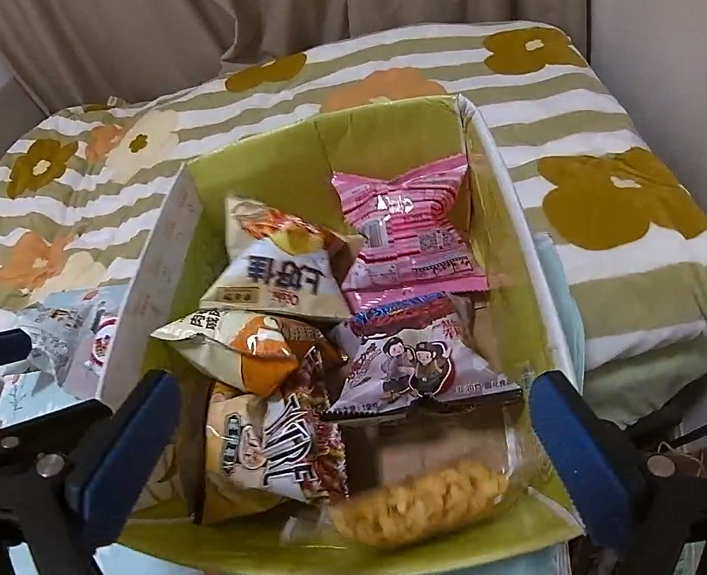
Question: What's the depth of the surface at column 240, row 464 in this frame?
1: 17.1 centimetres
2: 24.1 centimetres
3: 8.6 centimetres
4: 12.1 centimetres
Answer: 2

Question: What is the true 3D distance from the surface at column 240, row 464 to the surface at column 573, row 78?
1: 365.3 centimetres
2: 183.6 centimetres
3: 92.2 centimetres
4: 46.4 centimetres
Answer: 3

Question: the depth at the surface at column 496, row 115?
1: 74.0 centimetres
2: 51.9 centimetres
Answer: 1

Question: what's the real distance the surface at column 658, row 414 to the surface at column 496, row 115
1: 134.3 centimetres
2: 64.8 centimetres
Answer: 2

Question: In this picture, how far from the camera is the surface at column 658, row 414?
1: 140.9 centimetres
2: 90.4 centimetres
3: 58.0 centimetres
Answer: 3

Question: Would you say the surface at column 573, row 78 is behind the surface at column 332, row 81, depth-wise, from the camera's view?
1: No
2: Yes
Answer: 1

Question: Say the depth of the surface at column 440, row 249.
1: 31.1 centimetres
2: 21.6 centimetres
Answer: 1

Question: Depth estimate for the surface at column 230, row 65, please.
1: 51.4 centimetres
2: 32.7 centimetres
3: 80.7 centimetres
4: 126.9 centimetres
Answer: 4

